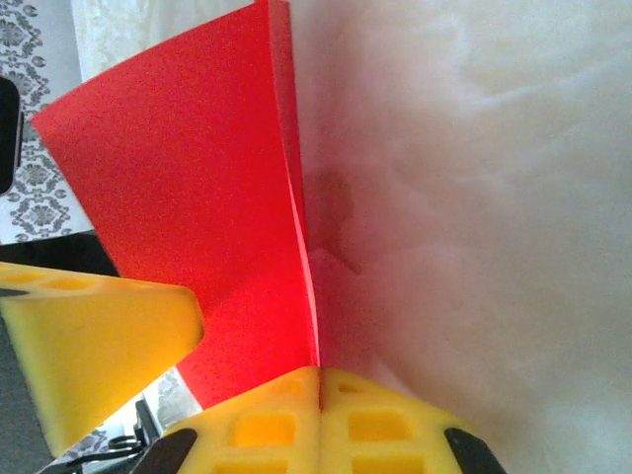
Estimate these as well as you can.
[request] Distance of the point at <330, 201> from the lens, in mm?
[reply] It's about 110 millimetres away.
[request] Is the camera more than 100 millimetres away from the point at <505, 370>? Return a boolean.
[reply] false
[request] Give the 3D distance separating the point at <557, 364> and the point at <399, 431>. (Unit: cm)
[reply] 3.0 centimetres
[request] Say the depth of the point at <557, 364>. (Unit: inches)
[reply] It's about 2.6 inches away.
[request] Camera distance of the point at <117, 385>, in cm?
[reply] 8.6 centimetres or so.
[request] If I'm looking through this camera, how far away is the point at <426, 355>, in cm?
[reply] Depth: 9.0 centimetres.
